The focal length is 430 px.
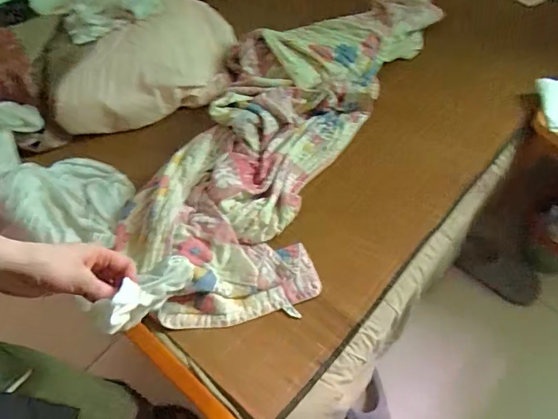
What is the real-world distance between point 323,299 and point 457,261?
561mm

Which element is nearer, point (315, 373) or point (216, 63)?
point (315, 373)

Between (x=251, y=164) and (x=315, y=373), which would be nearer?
(x=315, y=373)

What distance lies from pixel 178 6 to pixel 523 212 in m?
1.080

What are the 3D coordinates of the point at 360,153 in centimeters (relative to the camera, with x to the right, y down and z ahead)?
(20.2, -13.7, 102.9)

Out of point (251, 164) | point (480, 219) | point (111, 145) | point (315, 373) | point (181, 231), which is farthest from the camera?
point (480, 219)

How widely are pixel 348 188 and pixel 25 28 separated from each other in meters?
0.851

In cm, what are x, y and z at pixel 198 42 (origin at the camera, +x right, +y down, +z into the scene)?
(-19.5, -41.9, 110.4)

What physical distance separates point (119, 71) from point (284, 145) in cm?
42.3

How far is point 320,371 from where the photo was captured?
0.764 meters

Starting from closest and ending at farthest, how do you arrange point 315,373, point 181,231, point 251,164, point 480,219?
point 315,373
point 181,231
point 251,164
point 480,219

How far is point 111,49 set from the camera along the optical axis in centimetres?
106.3

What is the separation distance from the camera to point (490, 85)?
1.263 m

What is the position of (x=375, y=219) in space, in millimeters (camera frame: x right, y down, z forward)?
(219, 21, 943)

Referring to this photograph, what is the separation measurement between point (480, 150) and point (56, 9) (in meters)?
1.095

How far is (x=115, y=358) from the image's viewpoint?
1113 mm

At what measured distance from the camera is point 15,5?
111.9cm

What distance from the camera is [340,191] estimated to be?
0.996 m

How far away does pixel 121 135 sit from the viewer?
109.8 centimetres

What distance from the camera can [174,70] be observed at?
3.581 ft

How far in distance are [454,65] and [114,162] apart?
97.4 cm

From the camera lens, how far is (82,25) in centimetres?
106.9

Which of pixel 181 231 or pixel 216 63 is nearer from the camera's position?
pixel 181 231
